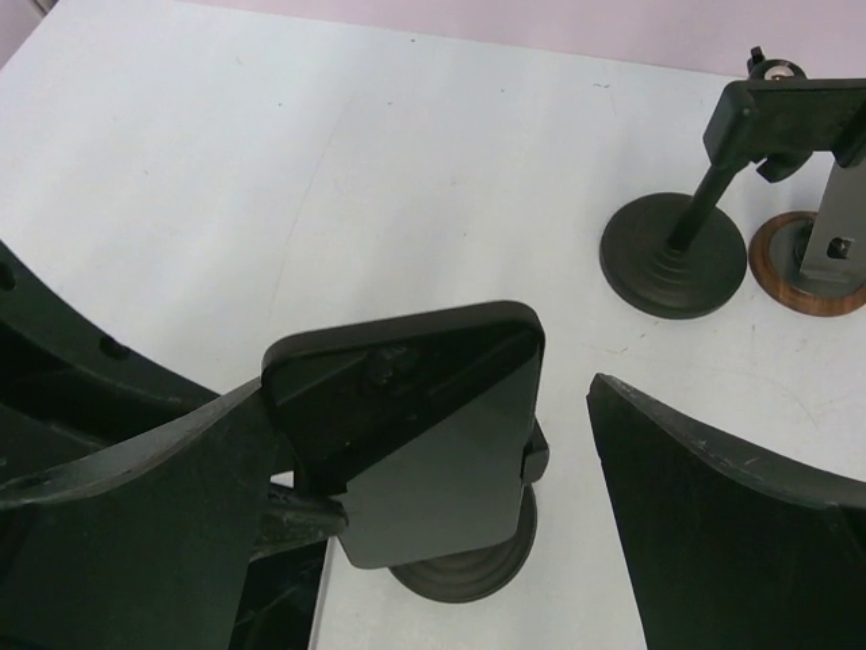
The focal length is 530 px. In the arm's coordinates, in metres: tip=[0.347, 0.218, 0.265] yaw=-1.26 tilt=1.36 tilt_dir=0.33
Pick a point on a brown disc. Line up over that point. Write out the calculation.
Brown disc: at (782, 291)
Going straight down, the gripper lands at: (434, 388)
Offset right in the picture: about 0.238 m
Offset up in the picture: about 0.153 m
Picture right, in the arm's axes = (cos(yaw), sin(yaw)) = (cos(-1.26), sin(-1.26)) = (0.306, -0.952)
Picture up, in the arm's axes = (-sin(yaw), cos(yaw)) = (0.952, 0.306)
Move = offset right * picture right + offset up * picture up = 0.238 * (0.306, -0.952) + 0.153 * (0.952, 0.306) = (0.218, -0.180) m
Goal = tip + move = (0.347, 0.218) + (0.218, -0.180) = (0.565, 0.038) m
Length of the move = sqrt(0.218^2 + (-0.180)^2) = 0.283 m
Already lined up (within 0.02 m)? 0.283 >= 0.02, so no
